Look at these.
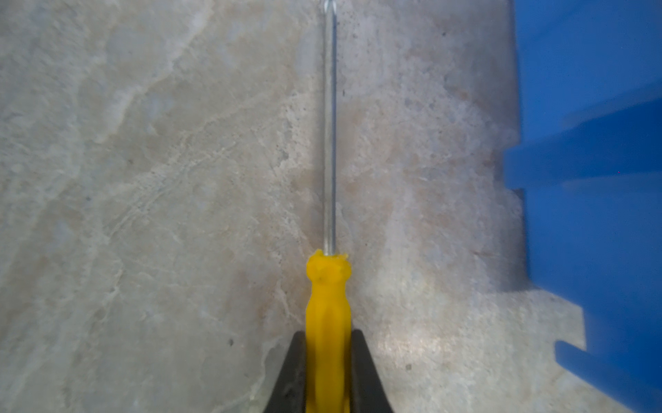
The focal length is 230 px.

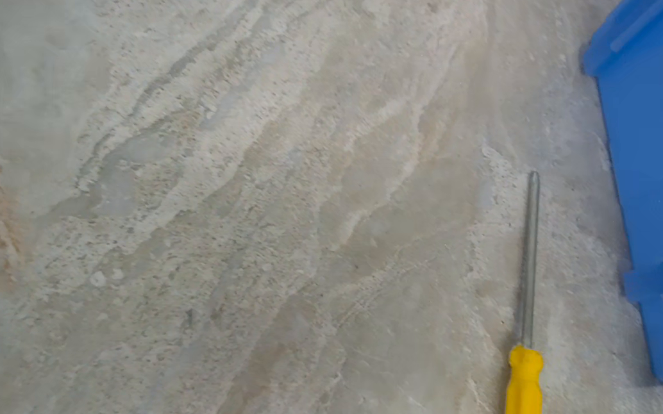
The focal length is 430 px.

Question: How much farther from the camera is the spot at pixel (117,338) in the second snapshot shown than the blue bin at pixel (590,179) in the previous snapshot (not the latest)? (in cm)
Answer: 11.6 cm

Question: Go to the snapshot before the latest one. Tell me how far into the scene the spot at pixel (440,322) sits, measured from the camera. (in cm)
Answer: 10.3 cm

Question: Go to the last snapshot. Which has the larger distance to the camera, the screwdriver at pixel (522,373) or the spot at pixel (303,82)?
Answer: the spot at pixel (303,82)

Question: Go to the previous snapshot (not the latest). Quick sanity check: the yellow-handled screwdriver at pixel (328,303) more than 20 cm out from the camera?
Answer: no

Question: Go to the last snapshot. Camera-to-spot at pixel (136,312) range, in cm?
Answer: 19.0 cm

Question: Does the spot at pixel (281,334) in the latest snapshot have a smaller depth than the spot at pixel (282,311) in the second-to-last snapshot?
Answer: no

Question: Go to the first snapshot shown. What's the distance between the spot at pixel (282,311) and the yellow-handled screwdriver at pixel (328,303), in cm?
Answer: 2.5 cm

